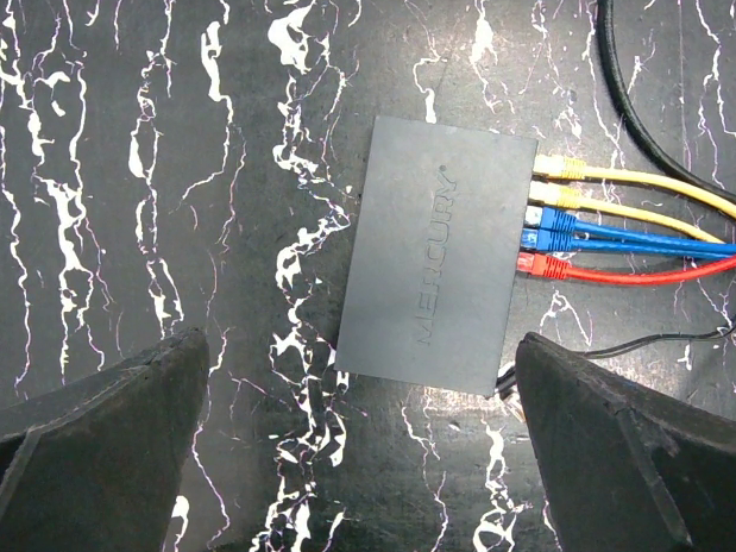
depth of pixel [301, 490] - 344 mm.
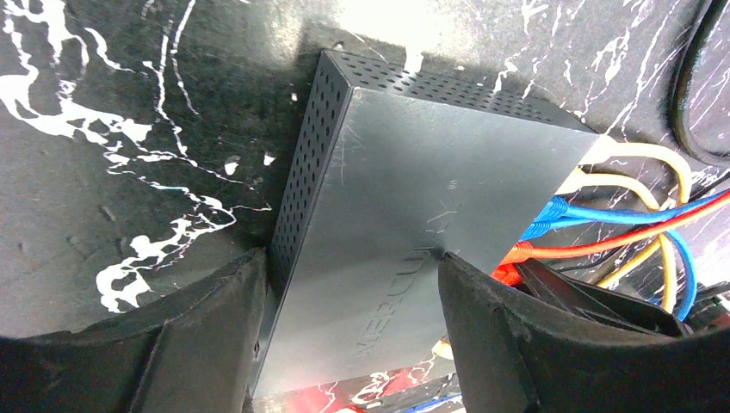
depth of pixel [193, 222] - 127 mm.
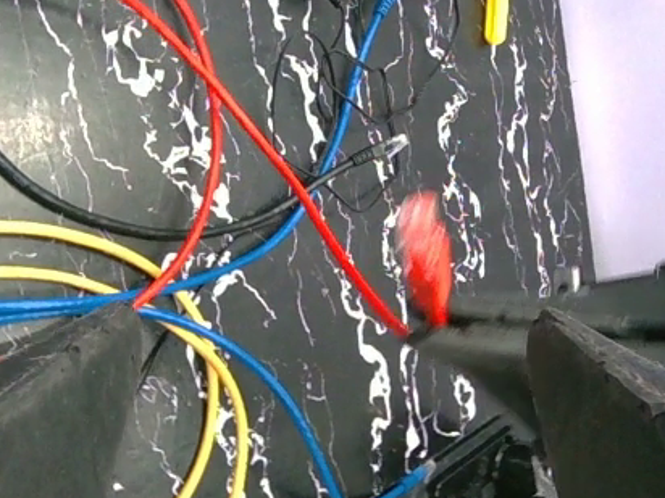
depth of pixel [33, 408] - 98 mm.
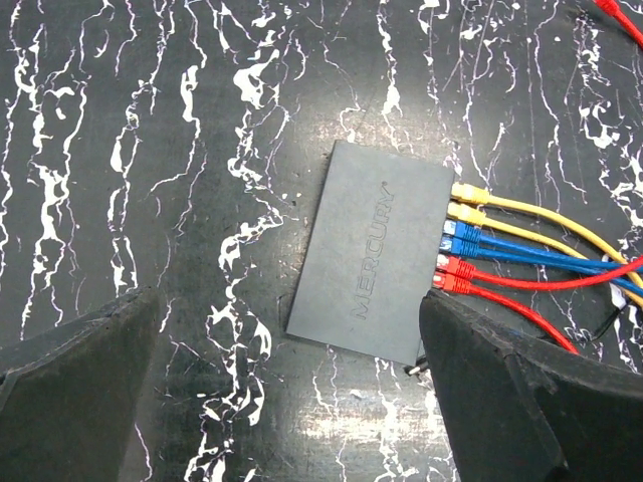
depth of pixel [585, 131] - 398 mm.
